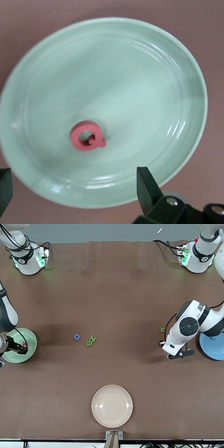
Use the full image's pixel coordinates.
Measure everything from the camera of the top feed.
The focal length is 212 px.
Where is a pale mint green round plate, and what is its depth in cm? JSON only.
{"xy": [131, 71], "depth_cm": 20.5}
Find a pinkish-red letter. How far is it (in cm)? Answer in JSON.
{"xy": [88, 135], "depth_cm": 22.2}
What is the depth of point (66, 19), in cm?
18.3
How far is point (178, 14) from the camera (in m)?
0.194
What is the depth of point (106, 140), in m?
0.228
